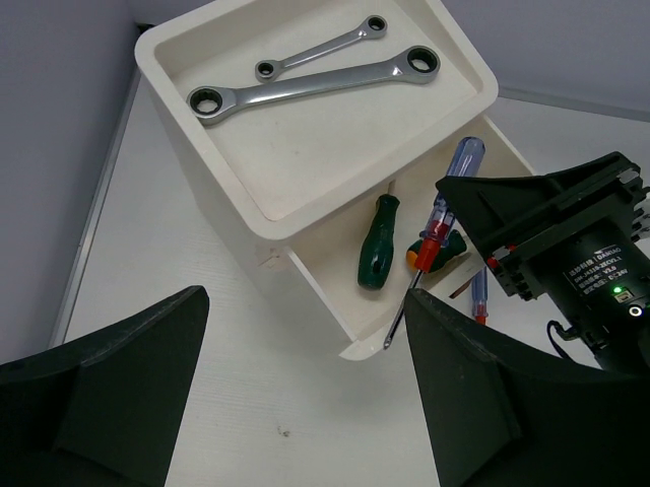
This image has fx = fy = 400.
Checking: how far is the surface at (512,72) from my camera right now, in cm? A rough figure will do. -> 66 cm
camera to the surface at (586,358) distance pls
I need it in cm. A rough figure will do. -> 56 cm
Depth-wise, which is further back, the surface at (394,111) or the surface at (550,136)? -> the surface at (550,136)
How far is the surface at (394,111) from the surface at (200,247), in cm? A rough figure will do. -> 32 cm
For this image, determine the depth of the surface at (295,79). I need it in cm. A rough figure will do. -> 35 cm
